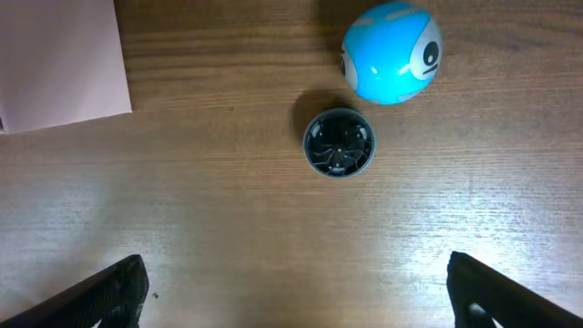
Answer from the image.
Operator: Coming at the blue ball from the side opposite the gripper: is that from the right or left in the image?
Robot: Right.
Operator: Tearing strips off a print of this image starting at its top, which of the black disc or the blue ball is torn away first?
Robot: The blue ball.
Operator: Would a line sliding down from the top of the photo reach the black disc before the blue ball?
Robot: No.
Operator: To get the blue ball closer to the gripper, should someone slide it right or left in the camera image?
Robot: Left.
